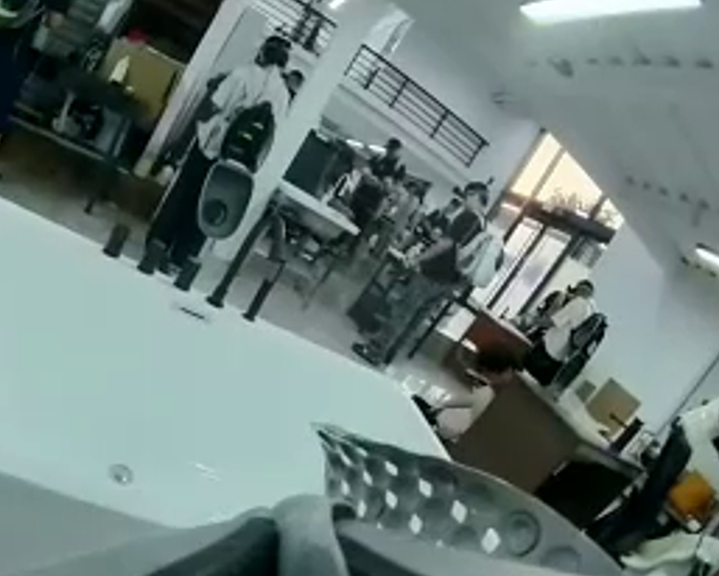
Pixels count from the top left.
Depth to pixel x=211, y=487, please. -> 39.8 inches
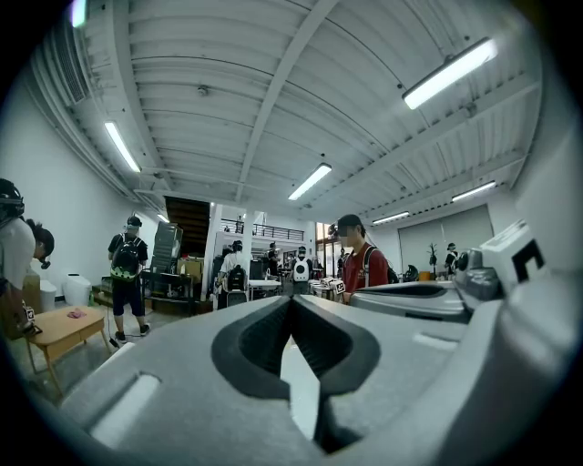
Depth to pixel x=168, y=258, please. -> 90.8 inches
